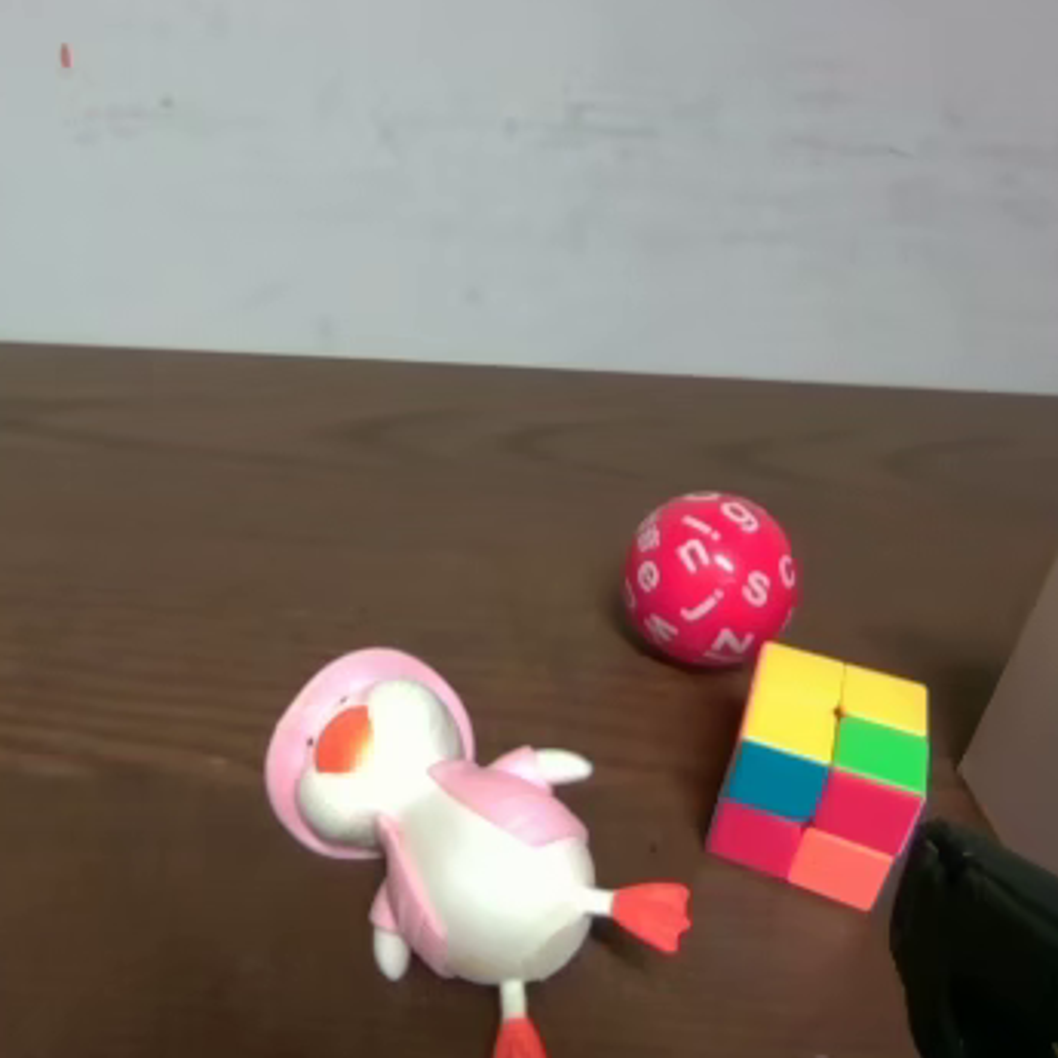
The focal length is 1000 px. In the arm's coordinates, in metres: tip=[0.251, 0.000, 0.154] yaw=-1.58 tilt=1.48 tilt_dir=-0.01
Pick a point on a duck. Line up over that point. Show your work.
Duck: at (492, 900)
Going straight down, the gripper lands: below the picture
Error right in the picture ≈ 0.027 m
Error up in the picture ≈ 0.094 m
Picture right, in the arm's axes = (cos(yaw), sin(yaw)) = (cos(-1.58), sin(-1.58)) = (-0.009, -1.000)
Picture up, in the arm's axes = (-sin(yaw), cos(yaw)) = (1.000, -0.009)
Move = error right * picture right + error up * picture up = 0.027 * (-0.009, -1.000) + 0.094 * (1.000, -0.009) = (0.094, -0.028) m
Goal = tip + move = (0.251, 0.000) + (0.094, -0.028) = (0.345, -0.028) m
Length of the move = sqrt(0.094^2 + (-0.028)^2) = 0.098 m
Already lined up (within 0.02 m)? 0.098 >= 0.02, so no
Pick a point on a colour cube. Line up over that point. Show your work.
Colour cube: at (817, 811)
Going straight down, the gripper lands: below the picture
Error right in the picture ≈ 0.121 m
Error up in the picture ≈ 0.132 m
Picture right, in the arm's axes = (cos(yaw), sin(yaw)) = (cos(-1.58), sin(-1.58)) = (-0.009, -1.000)
Picture up, in the arm's axes = (-sin(yaw), cos(yaw)) = (1.000, -0.009)
Move = error right * picture right + error up * picture up = 0.121 * (-0.009, -1.000) + 0.132 * (1.000, -0.009) = (0.131, -0.122) m
Goal = tip + move = (0.251, 0.000) + (0.131, -0.122) = (0.382, -0.122) m
Length of the move = sqrt(0.131^2 + (-0.122)^2) = 0.179 m
Already lined up (within 0.02 m)? 0.179 >= 0.02, so no
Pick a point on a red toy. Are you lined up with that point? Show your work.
Red toy: at (709, 571)
Going straight down, the gripper lands: below the picture
Error right in the picture ≈ 0.109 m
Error up in the picture ≈ 0.223 m
Picture right, in the arm's axes = (cos(yaw), sin(yaw)) = (cos(-1.58), sin(-1.58)) = (-0.009, -1.000)
Picture up, in the arm's axes = (-sin(yaw), cos(yaw)) = (1.000, -0.009)
Move = error right * picture right + error up * picture up = 0.109 * (-0.009, -1.000) + 0.223 * (1.000, -0.009) = (0.222, -0.111) m
Goal = tip + move = (0.251, 0.000) + (0.222, -0.111) = (0.473, -0.111) m
Length of the move = sqrt(0.222^2 + (-0.111)^2) = 0.248 m
Lined up (within 0.02 m)? 0.248 >= 0.02, so no
